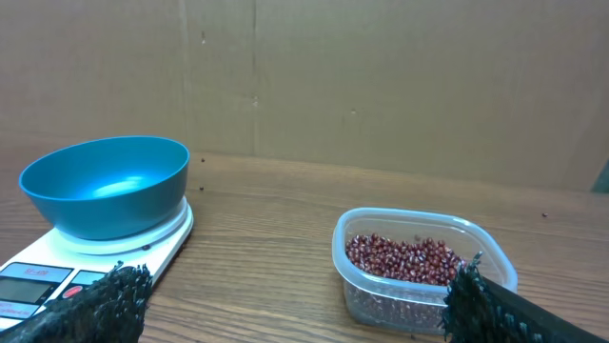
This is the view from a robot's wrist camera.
Question: How far the fingers are from the white scale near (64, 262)?
Answer: 33.6 centimetres

Question: How far laterally do the gripper fingers have to travel to be aligned with the blue bowl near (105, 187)?
Answer: left 26.4 centimetres

Question: How far must the jaws travel forward to reach the level of the blue bowl?
Answer: 28.9 centimetres

